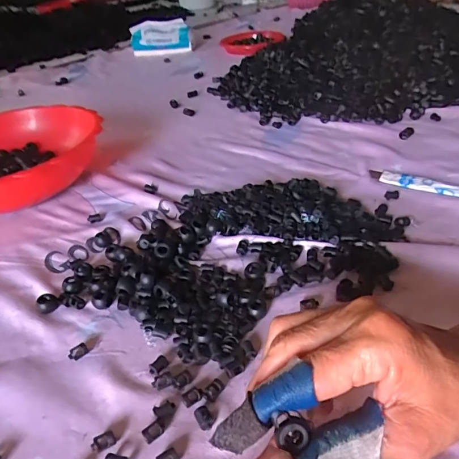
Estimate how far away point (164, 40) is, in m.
1.053
